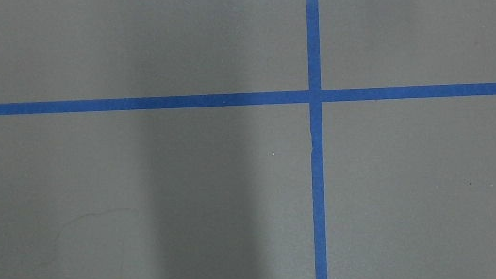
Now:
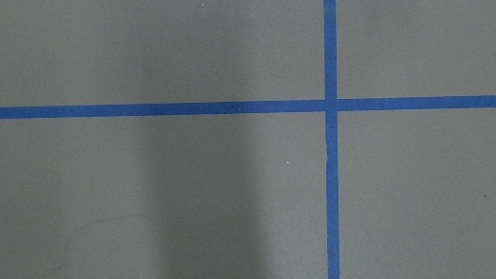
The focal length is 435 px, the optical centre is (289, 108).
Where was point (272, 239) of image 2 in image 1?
[259, 231]
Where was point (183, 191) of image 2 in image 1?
[170, 184]
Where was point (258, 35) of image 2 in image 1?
[242, 28]
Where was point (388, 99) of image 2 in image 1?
[371, 89]
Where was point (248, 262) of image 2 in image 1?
[236, 254]
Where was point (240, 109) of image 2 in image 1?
[226, 102]
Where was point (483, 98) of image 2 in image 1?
[466, 87]
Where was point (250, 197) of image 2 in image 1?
[236, 189]
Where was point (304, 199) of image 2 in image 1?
[290, 190]
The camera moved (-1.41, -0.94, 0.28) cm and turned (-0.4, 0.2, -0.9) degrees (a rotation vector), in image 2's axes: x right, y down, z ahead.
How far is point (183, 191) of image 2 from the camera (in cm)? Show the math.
Match in image 1: (170, 184)
Lens distortion: small
With the camera's turn undone = (170, 184) rotated by (0.4, -0.2, 0.9) degrees = (167, 179)
Parallax in x = 167 - 183 = -16 px
Pixels from centre = 167 - 289 = -122 px
Depth = (focal length · move right - pixels from centre · move ahead) / parallax = (435 · (-1.41) - (-122) · 0.28) / (-16) = (-613.35 - (-34.16)) / (-16) = -579.19 / (-16) = 36.2 cm
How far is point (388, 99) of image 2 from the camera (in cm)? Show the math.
Match in image 1: (371, 89)
Lens distortion: small
With the camera's turn undone = (371, 89) rotated by (0.4, -0.2, 0.9) degrees = (370, 87)
Parallax in x = 370 - 388 = -18 px
Pixels from centre = 370 - 289 = 81 px
Depth = (focal length · move right - pixels from centre · move ahead) / parallax = (435 · (-1.41) - 81 · 0.28) / (-18) = (-613.35 - 22.68) / (-18) = -636.03 / (-18) = 35.3 cm
